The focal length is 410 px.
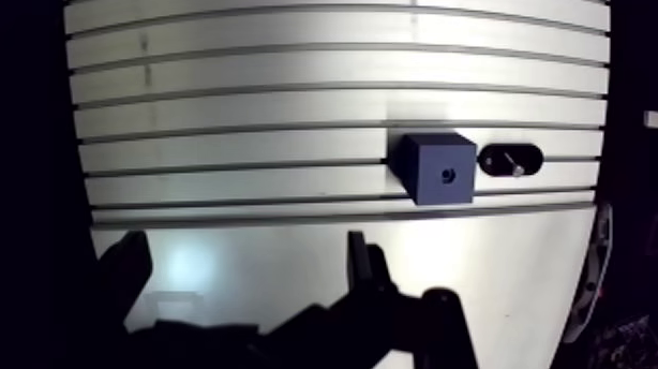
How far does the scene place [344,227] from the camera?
0.551 m

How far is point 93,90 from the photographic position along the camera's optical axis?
0.482 metres

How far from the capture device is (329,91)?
0.506 metres

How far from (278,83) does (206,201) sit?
18.6cm

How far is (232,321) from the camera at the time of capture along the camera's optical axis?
1.933 feet

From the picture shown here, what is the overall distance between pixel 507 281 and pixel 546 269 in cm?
7.4

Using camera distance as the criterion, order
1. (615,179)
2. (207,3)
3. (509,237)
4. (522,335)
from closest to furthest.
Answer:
1. (207,3)
2. (509,237)
3. (522,335)
4. (615,179)

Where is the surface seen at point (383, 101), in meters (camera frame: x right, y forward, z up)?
(0.069, 0.515, 0.106)

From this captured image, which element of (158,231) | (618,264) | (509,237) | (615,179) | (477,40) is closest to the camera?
(477,40)

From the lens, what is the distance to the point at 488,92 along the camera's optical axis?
0.518 meters

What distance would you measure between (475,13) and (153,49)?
16.67 inches

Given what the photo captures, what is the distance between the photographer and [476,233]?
0.570m

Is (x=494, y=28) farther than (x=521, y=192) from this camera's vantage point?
No

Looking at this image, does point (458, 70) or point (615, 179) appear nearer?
point (458, 70)

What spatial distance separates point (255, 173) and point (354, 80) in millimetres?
174

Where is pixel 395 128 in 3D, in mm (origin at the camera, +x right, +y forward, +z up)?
(87, 527, 73)

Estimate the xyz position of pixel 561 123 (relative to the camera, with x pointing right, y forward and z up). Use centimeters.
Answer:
(34.8, 54.1, 9.2)

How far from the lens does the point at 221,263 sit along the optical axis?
55.8 centimetres

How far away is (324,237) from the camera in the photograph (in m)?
0.556

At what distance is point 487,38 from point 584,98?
0.192 metres

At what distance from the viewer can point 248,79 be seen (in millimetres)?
495

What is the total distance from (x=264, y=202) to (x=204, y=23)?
0.817ft

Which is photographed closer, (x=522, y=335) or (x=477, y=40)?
(x=477, y=40)
